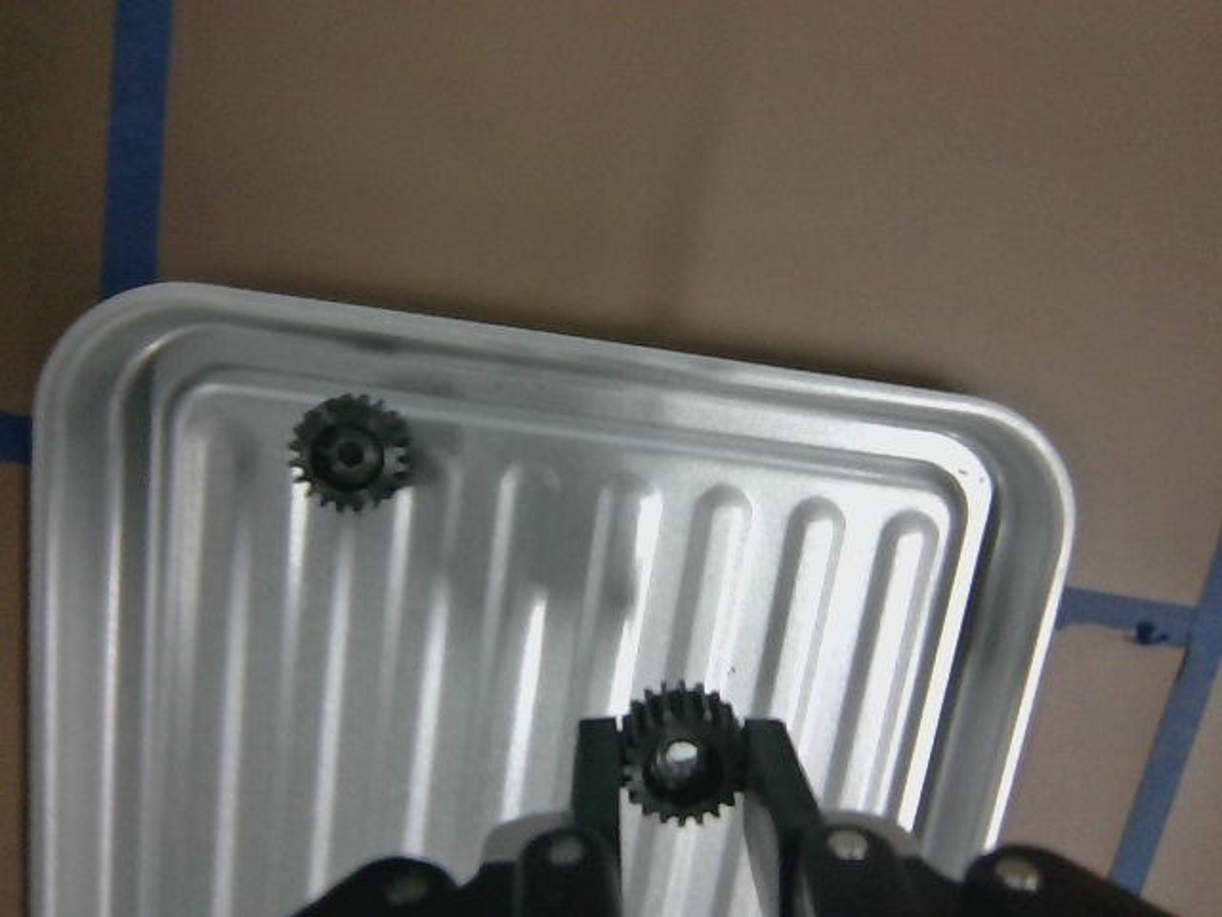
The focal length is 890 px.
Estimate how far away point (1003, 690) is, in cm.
19.0
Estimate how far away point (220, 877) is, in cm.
19.2
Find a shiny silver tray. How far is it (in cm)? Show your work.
Pixel: (995, 574)
Edges: (31, 600), (1060, 600)
Apparent size = 1060 - 31 = 1029 px
True size: about 20.3 cm
Depth = focal length * true size / apparent size = 890 * 20.3 / 1029 = 17.6 cm
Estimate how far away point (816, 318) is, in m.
0.18
